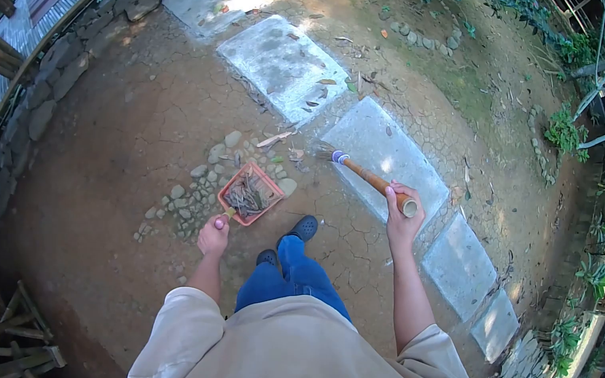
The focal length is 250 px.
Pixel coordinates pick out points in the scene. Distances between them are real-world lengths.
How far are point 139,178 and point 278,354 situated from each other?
1.42 metres

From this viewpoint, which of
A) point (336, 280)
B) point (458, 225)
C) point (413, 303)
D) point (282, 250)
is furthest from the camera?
point (458, 225)

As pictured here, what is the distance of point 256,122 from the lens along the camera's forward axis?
1424 mm

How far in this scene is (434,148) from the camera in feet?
5.21

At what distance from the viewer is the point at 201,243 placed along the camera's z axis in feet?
2.01

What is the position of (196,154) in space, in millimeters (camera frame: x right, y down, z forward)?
(-625, -205, 1347)

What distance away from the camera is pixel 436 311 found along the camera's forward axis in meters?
1.45

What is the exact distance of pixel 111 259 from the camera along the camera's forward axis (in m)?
1.20

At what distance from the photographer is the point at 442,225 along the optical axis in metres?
1.52

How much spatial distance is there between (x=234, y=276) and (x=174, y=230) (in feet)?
1.47

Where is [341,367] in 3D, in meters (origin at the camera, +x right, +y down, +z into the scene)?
(0.059, 0.246, 0.269)

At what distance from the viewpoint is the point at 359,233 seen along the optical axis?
1435 mm

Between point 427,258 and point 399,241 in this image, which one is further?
point 427,258

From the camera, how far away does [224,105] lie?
139.8 cm

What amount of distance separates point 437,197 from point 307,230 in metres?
0.95

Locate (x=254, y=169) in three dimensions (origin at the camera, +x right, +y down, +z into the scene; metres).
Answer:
(-0.260, -0.109, 1.324)

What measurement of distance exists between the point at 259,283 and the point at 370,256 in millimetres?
967

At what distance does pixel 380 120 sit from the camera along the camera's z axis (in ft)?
4.91

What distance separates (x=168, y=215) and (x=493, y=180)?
2502 mm

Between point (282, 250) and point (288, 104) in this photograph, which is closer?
point (282, 250)

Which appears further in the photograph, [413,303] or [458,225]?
[458,225]

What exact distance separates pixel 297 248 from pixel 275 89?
95.2 cm

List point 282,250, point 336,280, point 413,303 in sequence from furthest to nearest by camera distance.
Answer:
point 336,280, point 282,250, point 413,303
